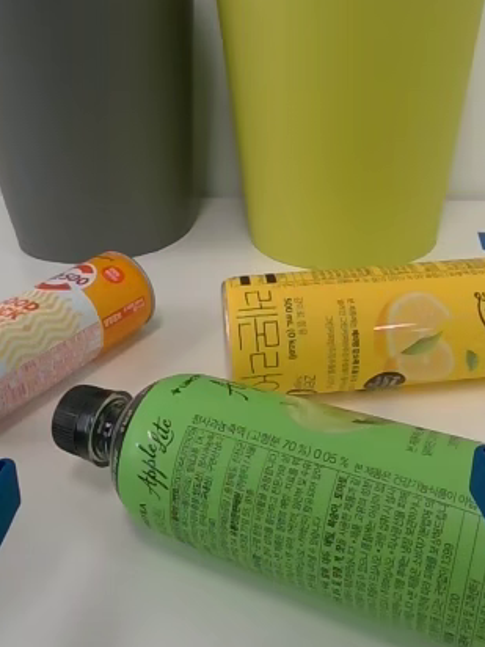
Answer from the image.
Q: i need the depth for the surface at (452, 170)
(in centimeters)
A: 58.4 centimeters
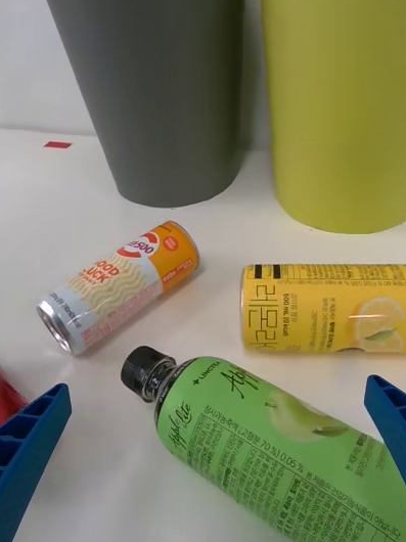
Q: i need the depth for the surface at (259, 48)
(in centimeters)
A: 46.3 centimeters
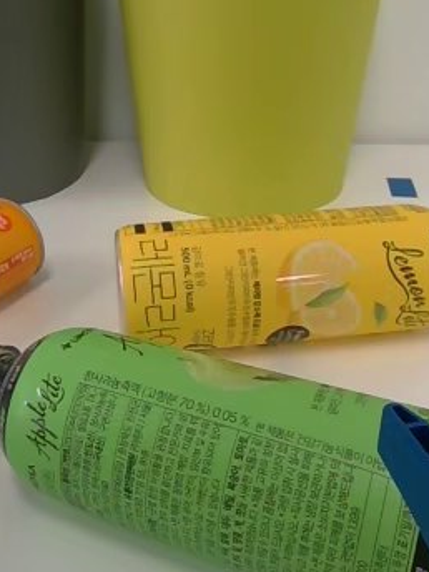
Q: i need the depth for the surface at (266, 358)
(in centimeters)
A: 33.1 centimeters
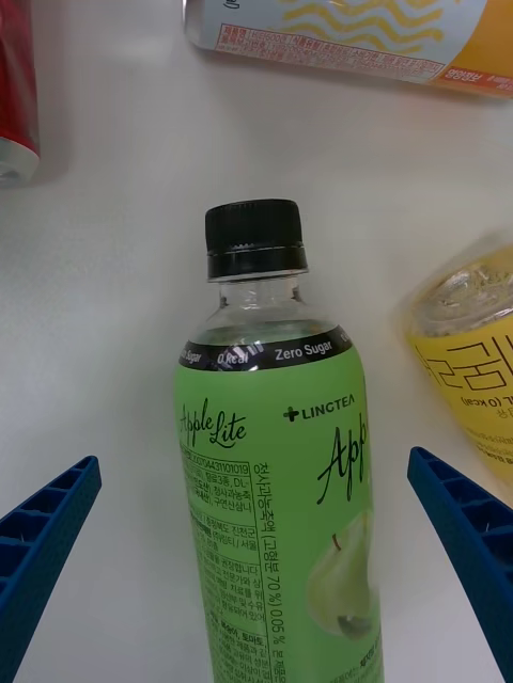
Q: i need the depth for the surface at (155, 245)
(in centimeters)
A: 15.9 centimeters
